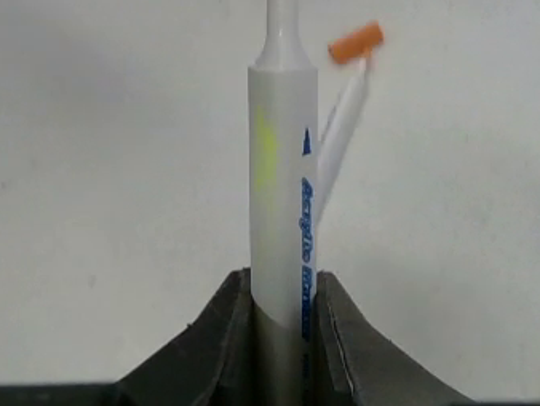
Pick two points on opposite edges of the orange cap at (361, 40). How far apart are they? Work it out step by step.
Actual size ≈ 3.1 cm
Opposite edges: (330, 56), (380, 31)
Size in pixels = √((380 - 330)² + (56 - 31)²) = 56 px
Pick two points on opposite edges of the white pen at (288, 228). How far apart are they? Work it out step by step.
Actual size ≈ 1.2 cm
Opposite edges: (251, 228), (313, 228)
Size in pixels = 313 - 251 = 62 px
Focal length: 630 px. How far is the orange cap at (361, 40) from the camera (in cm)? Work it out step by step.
Depth = focal length · actual size / size in pixels = 630 · 3.1 / 56 = 34.9 cm
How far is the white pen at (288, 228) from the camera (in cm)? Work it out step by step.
Depth = focal length · actual size / size in pixels = 630 · 1.2 / 62 = 12.2 cm
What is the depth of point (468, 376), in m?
0.275
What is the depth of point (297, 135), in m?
0.117
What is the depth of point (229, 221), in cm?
33.4
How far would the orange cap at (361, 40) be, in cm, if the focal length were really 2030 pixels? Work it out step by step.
Depth = focal length · actual size / size in pixels = 2030 · 3.1 / 56 = 112.4 cm
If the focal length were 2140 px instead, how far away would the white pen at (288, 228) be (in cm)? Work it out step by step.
Depth = focal length · actual size / size in pixels = 2140 · 1.2 / 62 = 41.4 cm
